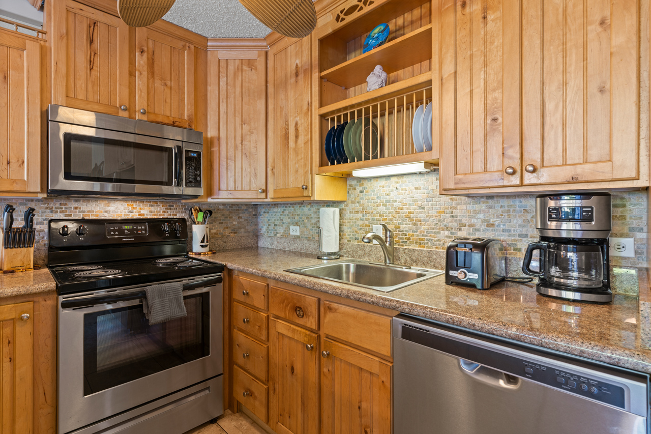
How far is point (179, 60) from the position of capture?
2.16m

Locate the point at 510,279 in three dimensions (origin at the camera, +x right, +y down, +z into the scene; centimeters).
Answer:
(82, 27, 143)

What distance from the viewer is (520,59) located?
3.86 feet

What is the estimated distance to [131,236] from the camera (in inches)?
84.9

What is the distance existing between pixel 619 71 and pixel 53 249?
2737mm

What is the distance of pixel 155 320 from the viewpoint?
65.5 inches

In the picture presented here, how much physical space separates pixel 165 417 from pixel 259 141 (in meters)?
1.78

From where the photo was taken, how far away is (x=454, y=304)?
110 centimetres

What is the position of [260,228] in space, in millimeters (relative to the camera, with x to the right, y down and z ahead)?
(-587, 100, 2910)

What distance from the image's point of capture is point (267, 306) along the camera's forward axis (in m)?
1.74

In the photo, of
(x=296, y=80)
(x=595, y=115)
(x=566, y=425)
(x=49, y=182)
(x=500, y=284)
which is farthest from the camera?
(x=296, y=80)

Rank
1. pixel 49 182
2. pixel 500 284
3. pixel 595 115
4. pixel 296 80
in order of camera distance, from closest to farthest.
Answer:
pixel 595 115, pixel 500 284, pixel 49 182, pixel 296 80

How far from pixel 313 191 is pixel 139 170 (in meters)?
1.05

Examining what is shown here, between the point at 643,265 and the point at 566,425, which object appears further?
the point at 643,265

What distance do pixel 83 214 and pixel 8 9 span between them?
1157mm

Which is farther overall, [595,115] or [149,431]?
[149,431]

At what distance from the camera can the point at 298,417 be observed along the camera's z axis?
157cm

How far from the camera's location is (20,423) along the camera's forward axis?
4.70 feet

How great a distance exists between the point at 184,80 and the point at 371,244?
166cm

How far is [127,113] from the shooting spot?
194 centimetres

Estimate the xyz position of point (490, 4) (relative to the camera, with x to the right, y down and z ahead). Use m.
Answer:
(0.64, -0.82, 1.26)

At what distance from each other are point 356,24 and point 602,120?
1383mm
